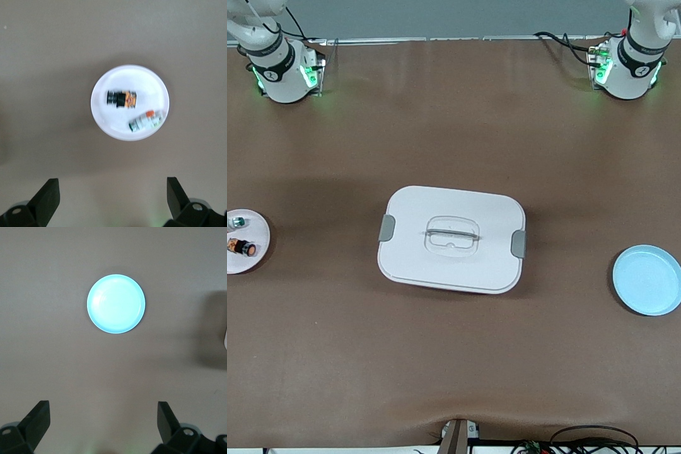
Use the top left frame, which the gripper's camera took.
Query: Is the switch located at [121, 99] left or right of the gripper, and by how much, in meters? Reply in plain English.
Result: 0.005 meters to the right to line up with the switch located at [121, 99].
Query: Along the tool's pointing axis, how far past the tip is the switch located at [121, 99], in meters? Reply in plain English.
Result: Estimated 0.275 meters.
